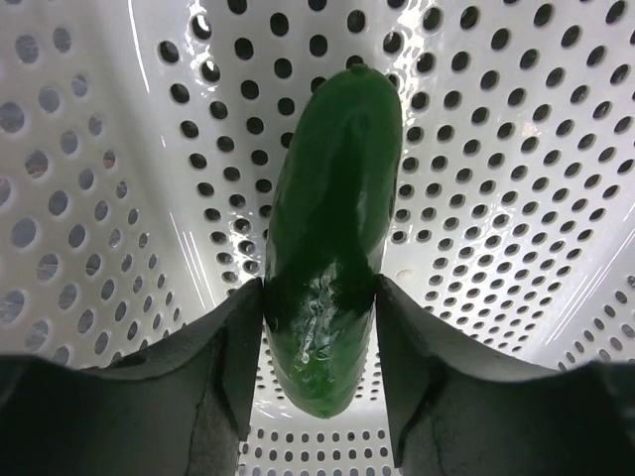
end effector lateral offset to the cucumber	Right 0.4 cm.
